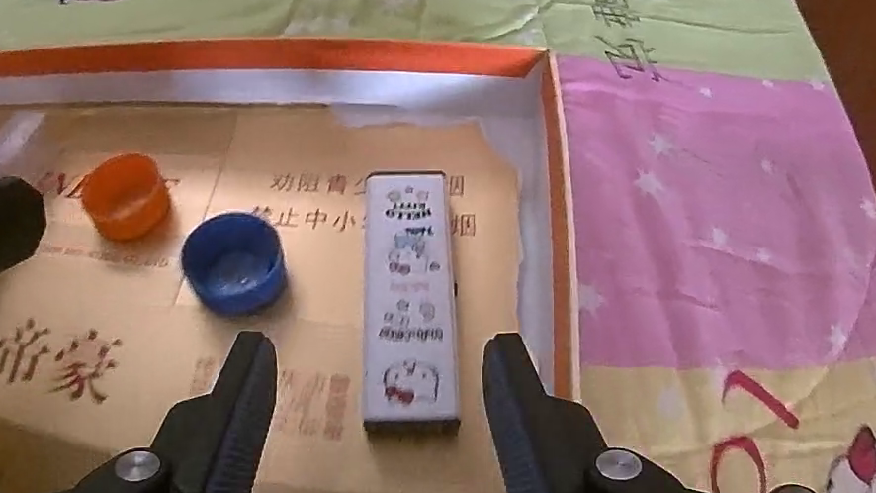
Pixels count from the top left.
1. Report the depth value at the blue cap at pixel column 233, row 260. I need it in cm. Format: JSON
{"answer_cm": 17.9}
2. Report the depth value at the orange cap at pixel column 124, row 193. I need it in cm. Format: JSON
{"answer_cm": 20.0}
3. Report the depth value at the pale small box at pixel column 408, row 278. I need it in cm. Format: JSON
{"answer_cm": 16.6}
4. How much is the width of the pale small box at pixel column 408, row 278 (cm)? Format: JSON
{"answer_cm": 2.4}
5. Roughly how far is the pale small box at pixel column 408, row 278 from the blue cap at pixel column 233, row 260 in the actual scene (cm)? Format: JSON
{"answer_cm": 5.4}
